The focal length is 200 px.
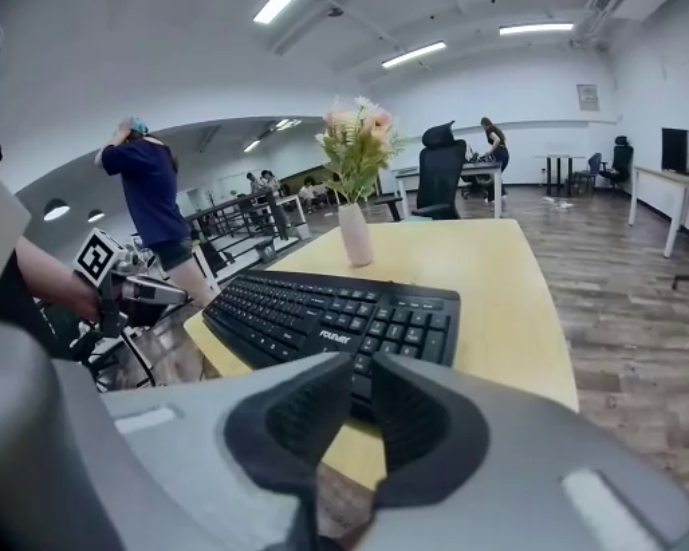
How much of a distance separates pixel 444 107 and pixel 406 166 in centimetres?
180.8

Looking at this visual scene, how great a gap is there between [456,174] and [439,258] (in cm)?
111.3

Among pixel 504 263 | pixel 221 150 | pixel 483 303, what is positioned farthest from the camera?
pixel 221 150

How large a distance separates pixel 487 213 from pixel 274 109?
396.4 centimetres

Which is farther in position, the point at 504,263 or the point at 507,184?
the point at 507,184

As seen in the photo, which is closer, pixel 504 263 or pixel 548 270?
pixel 504 263

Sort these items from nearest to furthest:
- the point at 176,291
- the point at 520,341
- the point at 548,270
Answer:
the point at 520,341 < the point at 176,291 < the point at 548,270

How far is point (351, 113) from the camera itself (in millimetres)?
277

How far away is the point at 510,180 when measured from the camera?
345.6cm

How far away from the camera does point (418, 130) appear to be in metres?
4.11

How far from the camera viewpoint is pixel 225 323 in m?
0.32

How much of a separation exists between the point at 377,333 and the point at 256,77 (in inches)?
167.40

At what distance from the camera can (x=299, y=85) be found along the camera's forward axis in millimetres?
2885

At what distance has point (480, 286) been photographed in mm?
271

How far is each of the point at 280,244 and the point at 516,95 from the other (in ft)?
18.57

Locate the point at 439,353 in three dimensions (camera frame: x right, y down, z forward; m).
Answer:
(0.082, 0.070, 0.164)

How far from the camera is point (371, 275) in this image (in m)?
0.39

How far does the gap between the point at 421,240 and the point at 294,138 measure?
6.81 meters

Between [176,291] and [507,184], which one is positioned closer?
[176,291]

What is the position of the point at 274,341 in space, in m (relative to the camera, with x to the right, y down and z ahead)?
(-0.090, 0.085, 0.252)

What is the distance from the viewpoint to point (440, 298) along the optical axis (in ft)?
0.69

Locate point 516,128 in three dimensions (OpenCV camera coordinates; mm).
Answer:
(3627, -3064, 2744)

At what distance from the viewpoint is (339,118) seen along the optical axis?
270mm
